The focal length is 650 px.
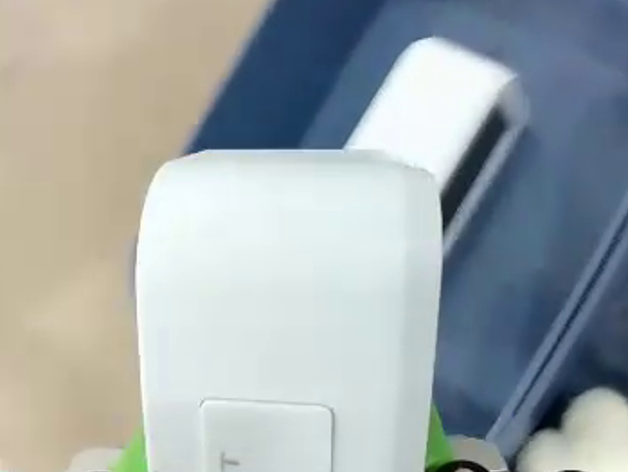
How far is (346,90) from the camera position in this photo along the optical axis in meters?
0.375

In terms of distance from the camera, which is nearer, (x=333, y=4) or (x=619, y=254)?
(x=619, y=254)

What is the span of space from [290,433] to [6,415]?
1.580ft

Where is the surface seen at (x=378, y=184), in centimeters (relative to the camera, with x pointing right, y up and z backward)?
(1.0, 0.8, -9.9)

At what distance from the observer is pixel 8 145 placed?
53.5cm

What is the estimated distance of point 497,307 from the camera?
0.325 metres

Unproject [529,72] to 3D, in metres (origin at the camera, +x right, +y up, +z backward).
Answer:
(0.115, 0.087, -0.329)

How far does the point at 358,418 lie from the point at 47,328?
1.439 feet

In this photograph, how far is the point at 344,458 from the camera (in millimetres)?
100

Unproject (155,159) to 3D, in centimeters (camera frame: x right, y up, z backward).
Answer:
(-11.2, 5.4, -45.2)

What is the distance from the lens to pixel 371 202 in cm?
9.7

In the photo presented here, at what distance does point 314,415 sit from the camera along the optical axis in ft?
0.324

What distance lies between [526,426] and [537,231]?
0.117 metres

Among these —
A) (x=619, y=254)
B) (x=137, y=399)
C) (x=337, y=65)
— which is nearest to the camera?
(x=619, y=254)

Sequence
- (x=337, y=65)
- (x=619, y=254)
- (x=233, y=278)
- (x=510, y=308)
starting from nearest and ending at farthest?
(x=233, y=278), (x=619, y=254), (x=510, y=308), (x=337, y=65)

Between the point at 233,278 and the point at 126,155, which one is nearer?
the point at 233,278

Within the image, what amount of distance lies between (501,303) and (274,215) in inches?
9.91

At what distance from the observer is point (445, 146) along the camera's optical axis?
0.274 metres

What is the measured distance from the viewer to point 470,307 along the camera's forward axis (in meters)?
0.333

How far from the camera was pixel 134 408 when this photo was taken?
0.430 metres

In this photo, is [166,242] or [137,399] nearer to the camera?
[166,242]

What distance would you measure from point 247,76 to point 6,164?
321mm

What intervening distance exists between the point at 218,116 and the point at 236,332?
23.6 cm
